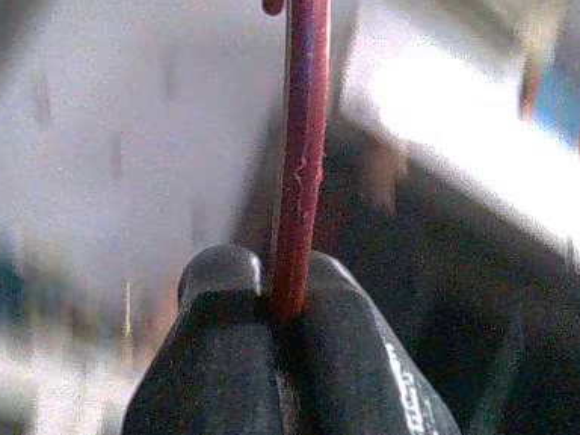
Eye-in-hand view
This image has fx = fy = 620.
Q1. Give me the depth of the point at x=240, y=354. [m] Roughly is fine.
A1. Approx. 0.07 meters.

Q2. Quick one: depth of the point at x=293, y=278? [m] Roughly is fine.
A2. Approx. 0.07 meters.

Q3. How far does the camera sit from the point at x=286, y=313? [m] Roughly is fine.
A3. Approx. 0.07 meters.

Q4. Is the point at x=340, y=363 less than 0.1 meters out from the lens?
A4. Yes.

